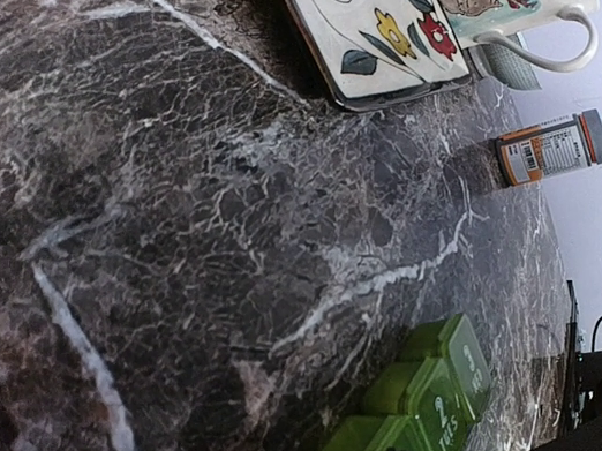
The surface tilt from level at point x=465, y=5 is 86 deg.
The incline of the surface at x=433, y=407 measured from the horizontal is 4 deg.
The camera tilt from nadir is 48 deg.
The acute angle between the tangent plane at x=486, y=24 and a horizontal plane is 86 deg.
